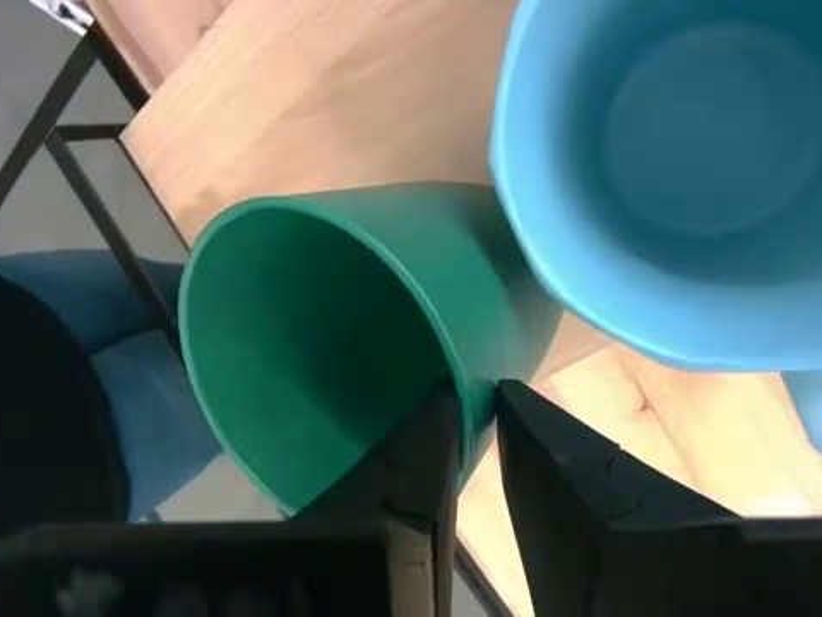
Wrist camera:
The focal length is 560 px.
Aligning with the light blue mug. Lateral correction? Vertical correction?
Right 8.1 cm; up 3.9 cm.
If the end effector travels 9 cm straight along where it's pointed, does it stop short of the dark green tapered cup? Answer yes or no.
No.
Which direction and how far sideways to align the fingertips with the dark green tapered cup?
Left 4.9 cm.
how far forward must the claw go to be level with the light blue mug
7.8 cm.
